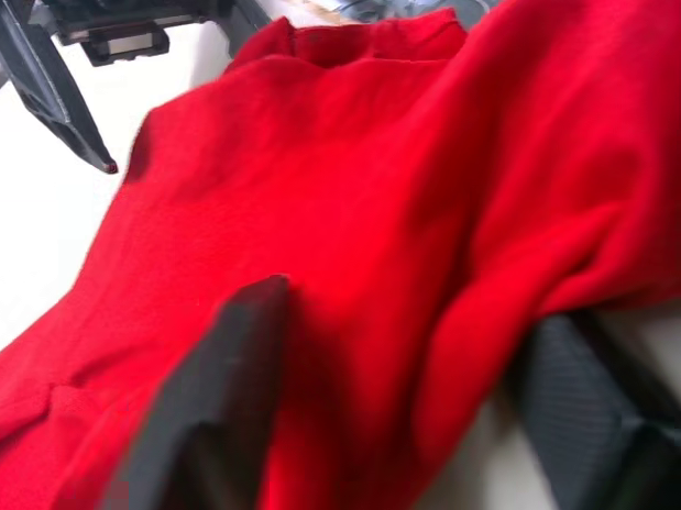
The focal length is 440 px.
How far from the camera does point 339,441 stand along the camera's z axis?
76 mm

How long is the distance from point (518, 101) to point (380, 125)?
0.133ft

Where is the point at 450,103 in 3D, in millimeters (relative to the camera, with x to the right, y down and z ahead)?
(21, -28, 81)

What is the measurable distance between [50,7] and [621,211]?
18.6cm

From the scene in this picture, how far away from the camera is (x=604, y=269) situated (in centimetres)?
6.7

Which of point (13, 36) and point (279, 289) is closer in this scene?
point (279, 289)

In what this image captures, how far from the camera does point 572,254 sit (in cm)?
7.0

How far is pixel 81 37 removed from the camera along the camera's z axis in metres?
0.158

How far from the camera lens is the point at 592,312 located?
70mm

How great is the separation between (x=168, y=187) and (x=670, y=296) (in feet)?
0.385

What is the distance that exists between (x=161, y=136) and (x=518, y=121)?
0.319 feet

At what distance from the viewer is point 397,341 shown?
76mm

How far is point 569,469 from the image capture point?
0.064 metres

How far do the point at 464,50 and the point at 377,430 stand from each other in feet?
0.237

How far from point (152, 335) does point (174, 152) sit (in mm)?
52

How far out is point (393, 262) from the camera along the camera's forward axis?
0.079 m

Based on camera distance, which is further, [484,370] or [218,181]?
[218,181]

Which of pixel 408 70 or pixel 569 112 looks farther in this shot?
pixel 408 70

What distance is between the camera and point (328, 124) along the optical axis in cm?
11.9

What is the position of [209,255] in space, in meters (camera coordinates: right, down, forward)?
(-0.034, 0.000, 0.114)

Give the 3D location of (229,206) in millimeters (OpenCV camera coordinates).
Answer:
(-30, -13, 118)
